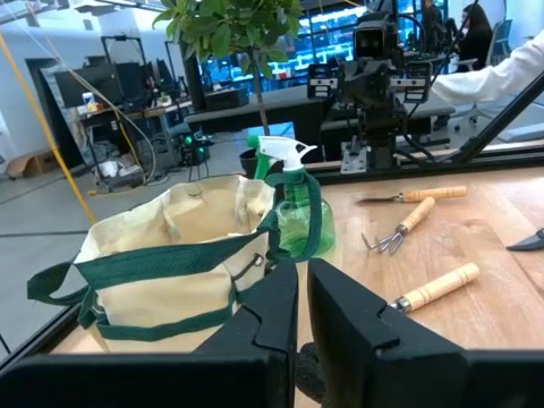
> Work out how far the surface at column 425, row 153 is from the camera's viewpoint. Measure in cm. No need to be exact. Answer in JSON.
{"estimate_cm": 73}
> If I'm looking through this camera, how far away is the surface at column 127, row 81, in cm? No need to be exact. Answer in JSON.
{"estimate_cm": 458}
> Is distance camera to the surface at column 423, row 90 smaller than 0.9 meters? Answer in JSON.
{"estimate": true}
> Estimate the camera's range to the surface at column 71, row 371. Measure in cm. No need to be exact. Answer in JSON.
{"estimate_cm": 3}
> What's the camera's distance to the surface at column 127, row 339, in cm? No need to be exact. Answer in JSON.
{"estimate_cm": 25}
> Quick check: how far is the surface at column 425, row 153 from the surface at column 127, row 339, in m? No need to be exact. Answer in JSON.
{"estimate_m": 0.66}
